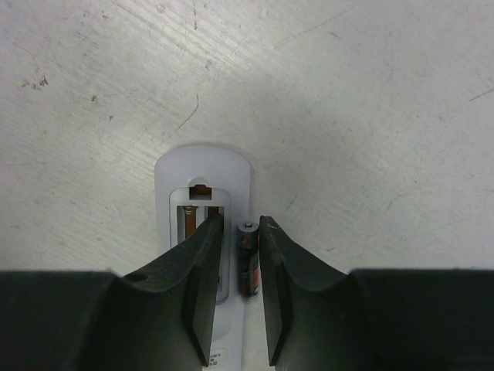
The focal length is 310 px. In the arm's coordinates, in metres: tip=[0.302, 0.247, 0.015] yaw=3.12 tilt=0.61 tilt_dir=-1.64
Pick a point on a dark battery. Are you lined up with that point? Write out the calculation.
Dark battery: pixel (248, 231)
Going straight down, the gripper lands at: (239, 222)
Gap right in the image ≈ 0.004 m
Gap up in the image ≈ -0.001 m
Image right, in the arm's axes = (cos(yaw), sin(yaw)) = (cos(3.12), sin(3.12)) = (-1.000, 0.022)
Image up, in the arm's axes = (-sin(yaw), cos(yaw)) = (-0.022, -1.000)
Move = gap right × image right + gap up × image up = 0.004 × (-1.000, 0.022) + (-0.001) × (-0.022, -1.000) = (-0.004, 0.001) m
Target = tip + move = (0.302, 0.247) + (-0.004, 0.001) = (0.298, 0.248) m
Length of the move = √((-0.004)² + 0.001²) = 0.004 m
Lined up (within 0.02 m)? 0.004 < 0.02, so yes
